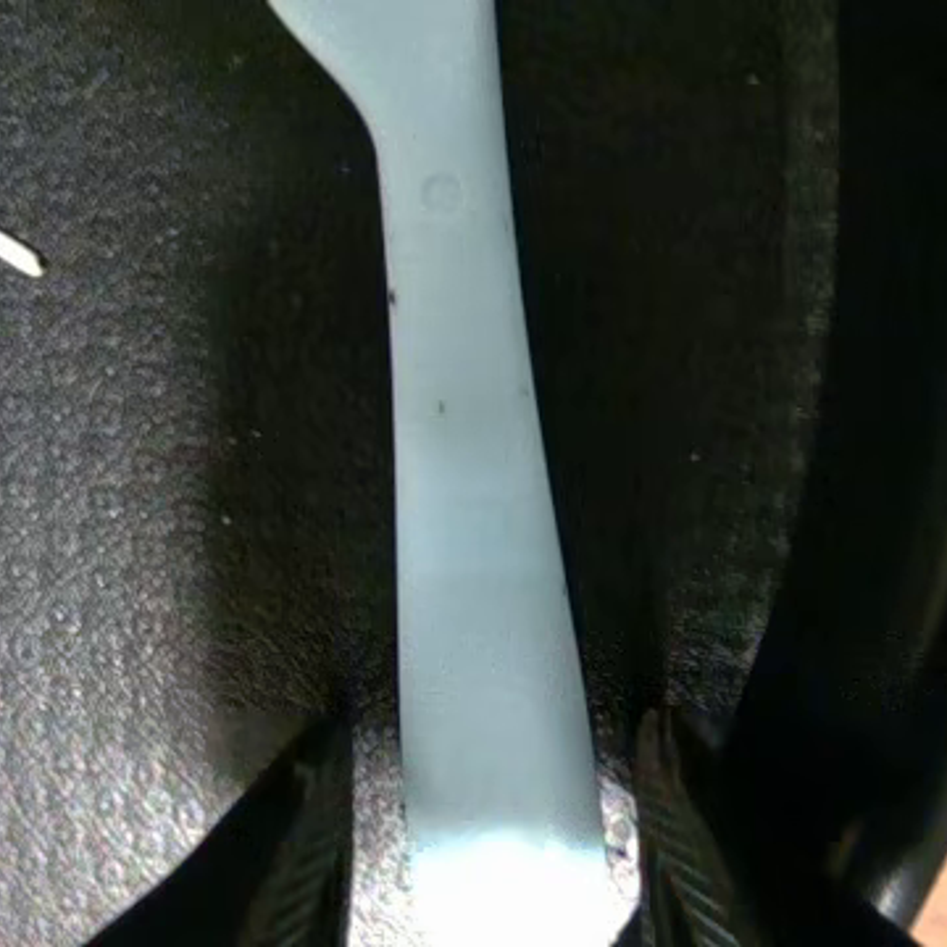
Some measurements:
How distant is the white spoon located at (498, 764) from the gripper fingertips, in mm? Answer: It measures 2 millimeters.
